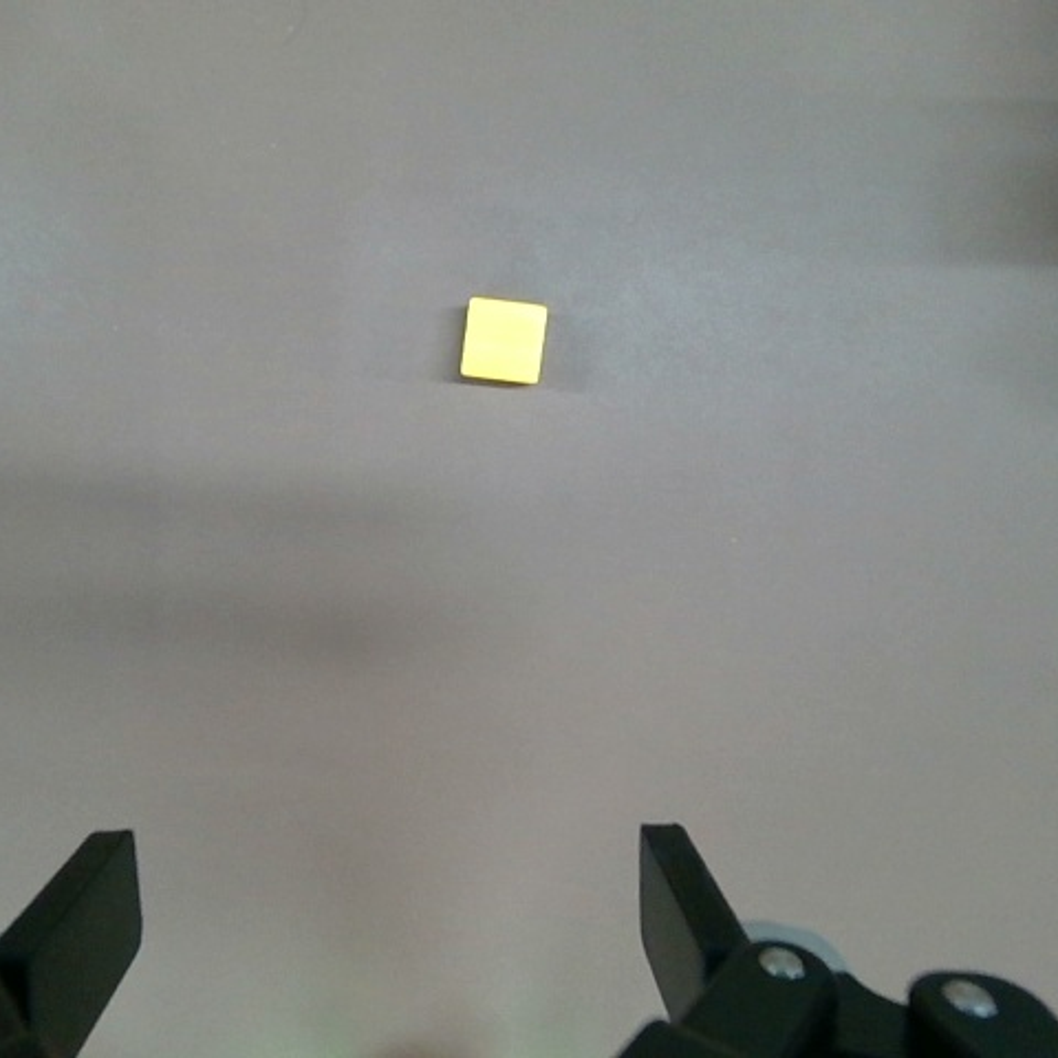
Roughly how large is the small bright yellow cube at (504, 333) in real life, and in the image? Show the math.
Real size ≈ 5.0 cm
Edge pixels: (499, 379), (509, 300)
Size in the image = √((509 − 499)² + (379 − 300)²) = 80 px
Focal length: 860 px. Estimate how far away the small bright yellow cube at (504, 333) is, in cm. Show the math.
Distance from the camera = focal length × real size ÷ size in the image = 860 × 5.0 ÷ 80 = 53.8 cm
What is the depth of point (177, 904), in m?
0.673
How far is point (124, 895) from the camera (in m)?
0.148
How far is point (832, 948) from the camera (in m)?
0.650
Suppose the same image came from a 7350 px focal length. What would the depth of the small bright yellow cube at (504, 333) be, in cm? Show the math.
Distance from the camera = focal length × real size ÷ size in the image = 7350 × 5.0 ÷ 80 = 459.4 cm
